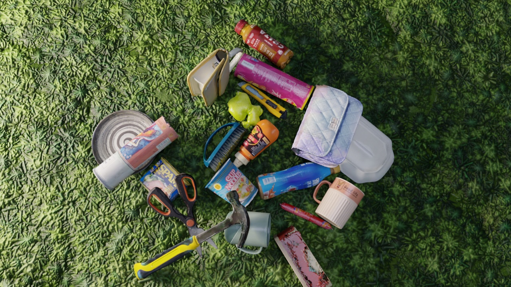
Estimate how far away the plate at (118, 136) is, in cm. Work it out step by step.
Edge pixels: (95, 159), (149, 116)
Real span across the view ≈ 18.3 cm
Span in pixels = √((149 - 95)² + (159 - 116)²) = 69 px
Focal length ≈ 370 px
Distance from the camera = focal length · real span / span in pixels = 370 · 18.3 / 69 = 98.1 cm
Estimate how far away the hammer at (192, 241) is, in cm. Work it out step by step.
Edge pixels: (137, 279), (239, 201)
Real span across the view ≈ 30.9 cm
Span in pixels = √((239 - 137)² + (279 - 201)²) = 128 px
Distance from the camera = focal length · real span / span in pixels = 370 · 30.9 / 128 = 89.3 cm
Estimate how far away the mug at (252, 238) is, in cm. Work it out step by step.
Edge pixels: (223, 231), (270, 231)
Real span across the view ≈ 11.6 cm
Span in pixels = 270 - 223 = 47 px
Distance from the camera = focal length · real span / span in pixels = 370 · 11.6 / 47 = 91.3 cm
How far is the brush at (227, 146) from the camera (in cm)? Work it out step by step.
Edge pixels: (237, 122), (205, 166)
Real span across the view ≈ 14.3 cm
Span in pixels = √((237 - 205)² + (166 - 122)²) = 54 px
Distance from the camera = focal length · real span / span in pixels = 370 · 14.3 / 54 = 98.0 cm
